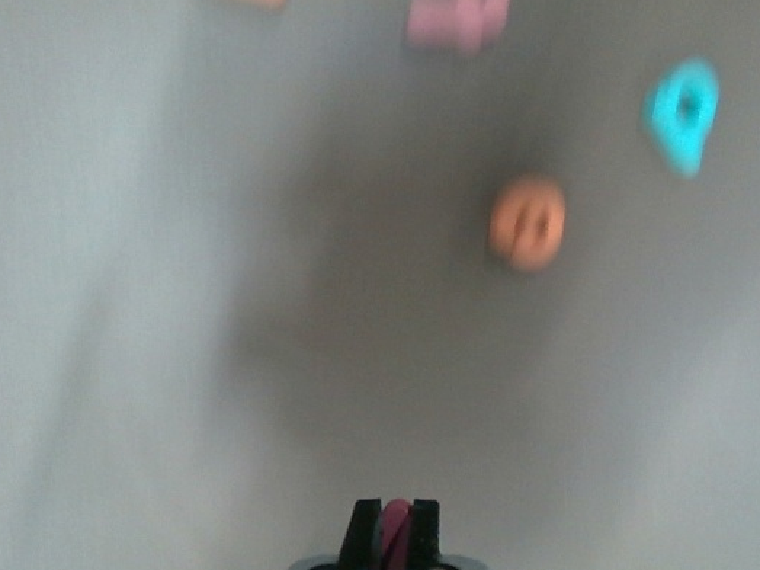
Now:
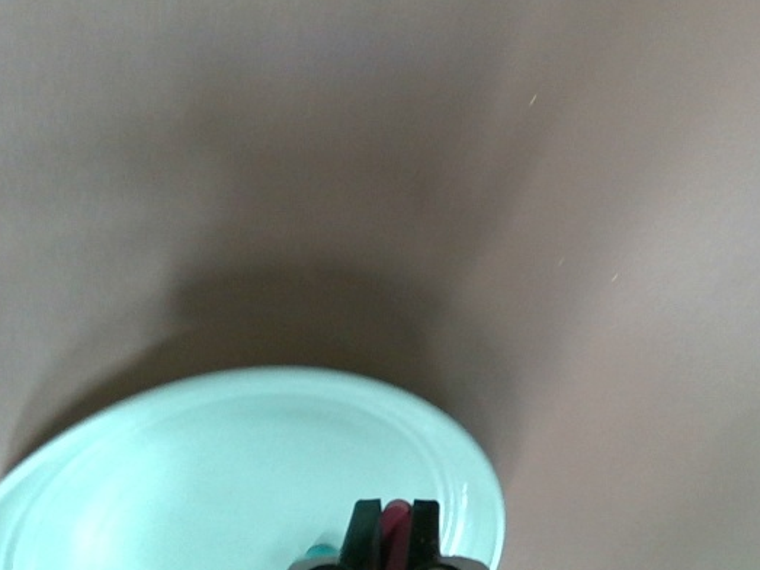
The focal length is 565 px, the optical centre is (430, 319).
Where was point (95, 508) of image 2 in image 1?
out of view
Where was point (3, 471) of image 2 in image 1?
out of view
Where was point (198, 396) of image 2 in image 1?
out of view
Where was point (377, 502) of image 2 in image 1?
on the gripper
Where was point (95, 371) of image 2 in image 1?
out of view
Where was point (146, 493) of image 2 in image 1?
out of view
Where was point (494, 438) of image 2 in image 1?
out of view
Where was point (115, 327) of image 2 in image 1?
out of view
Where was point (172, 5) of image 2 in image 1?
out of view
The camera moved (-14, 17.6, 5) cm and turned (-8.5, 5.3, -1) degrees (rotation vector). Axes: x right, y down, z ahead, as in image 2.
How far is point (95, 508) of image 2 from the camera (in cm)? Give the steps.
Same point in image 1: out of view, so can't triangulate
Depth by eye ≈ 19.3 cm
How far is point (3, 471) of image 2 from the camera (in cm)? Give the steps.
Same point in image 1: out of view, so can't triangulate
Depth by eye ≈ 18.2 cm
